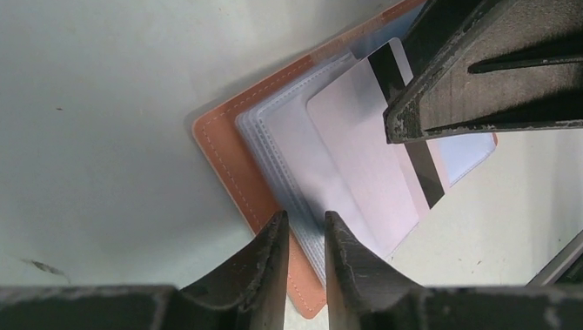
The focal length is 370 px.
Has the spot at x=225, y=245 got more than 0.09 metres of space between it and the camera?
yes
how far away is the spot at x=250, y=266 from the spot at x=54, y=191
In m, please.
approximately 0.068 metres
Does the camera see the spot at x=323, y=14 from a shorter distance than the spot at x=206, y=90?
no
Distance of the spot at x=54, y=191 from the lens? In m, please.
approximately 0.115 metres
How long would a straight line from the spot at x=206, y=90 to the spot at x=323, y=14 be? In m, please.
approximately 0.062 metres
